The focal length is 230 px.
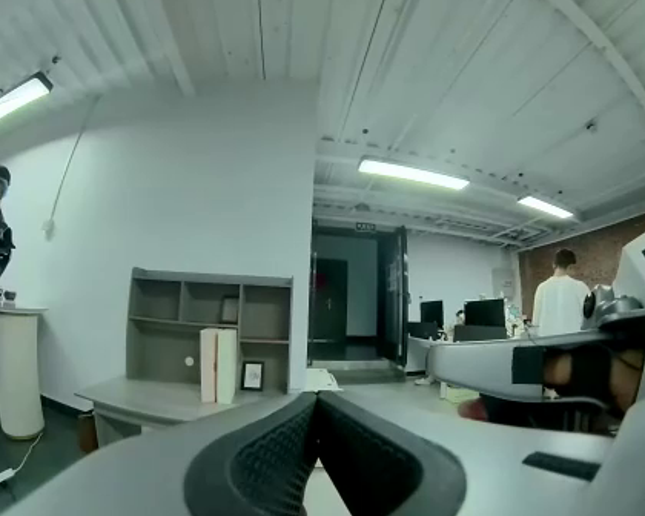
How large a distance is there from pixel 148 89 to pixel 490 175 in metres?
3.86

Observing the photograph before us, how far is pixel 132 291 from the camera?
98.8 centimetres

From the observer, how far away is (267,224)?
1.30 m

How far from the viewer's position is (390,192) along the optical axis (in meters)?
3.16

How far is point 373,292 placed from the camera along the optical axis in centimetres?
461.6

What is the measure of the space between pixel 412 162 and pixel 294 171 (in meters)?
1.75

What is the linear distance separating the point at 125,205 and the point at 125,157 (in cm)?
38.4

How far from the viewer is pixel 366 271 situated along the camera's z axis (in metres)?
4.69

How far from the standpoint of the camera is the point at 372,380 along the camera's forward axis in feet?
11.47

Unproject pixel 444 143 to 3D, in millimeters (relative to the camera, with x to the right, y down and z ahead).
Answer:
(1310, -1244, 2258)

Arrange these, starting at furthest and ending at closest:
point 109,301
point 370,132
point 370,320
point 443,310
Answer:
1. point 370,320
2. point 443,310
3. point 370,132
4. point 109,301

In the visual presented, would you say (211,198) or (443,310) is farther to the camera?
(443,310)

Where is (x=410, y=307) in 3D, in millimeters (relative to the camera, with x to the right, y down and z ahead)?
(1557, 856, 3889)

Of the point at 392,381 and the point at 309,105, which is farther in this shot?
the point at 392,381

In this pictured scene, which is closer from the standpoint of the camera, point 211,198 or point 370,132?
point 211,198

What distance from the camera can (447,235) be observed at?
14.194 ft

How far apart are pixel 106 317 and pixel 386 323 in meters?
4.01

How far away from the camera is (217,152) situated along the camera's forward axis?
1.34 meters

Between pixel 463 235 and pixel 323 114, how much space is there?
11.654 ft

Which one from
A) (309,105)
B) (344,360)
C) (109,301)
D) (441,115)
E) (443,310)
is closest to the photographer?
(109,301)

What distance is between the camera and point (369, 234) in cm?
416.4

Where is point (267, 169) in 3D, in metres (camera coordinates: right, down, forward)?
(-0.329, -0.549, 1.374)

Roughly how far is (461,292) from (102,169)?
207.95 inches
